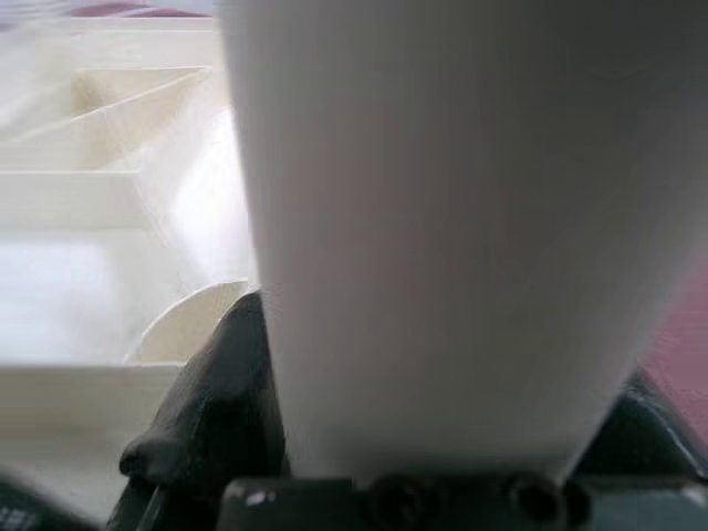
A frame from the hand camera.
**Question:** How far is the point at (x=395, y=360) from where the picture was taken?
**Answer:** 6.0cm

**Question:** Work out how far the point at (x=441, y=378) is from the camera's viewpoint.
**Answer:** 6.0cm

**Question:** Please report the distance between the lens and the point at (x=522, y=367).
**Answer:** 5.8cm

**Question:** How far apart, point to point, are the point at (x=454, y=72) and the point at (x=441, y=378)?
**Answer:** 3.8cm

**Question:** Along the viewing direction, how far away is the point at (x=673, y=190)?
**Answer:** 4.7cm

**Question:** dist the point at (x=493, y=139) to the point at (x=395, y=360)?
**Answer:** 3.1cm

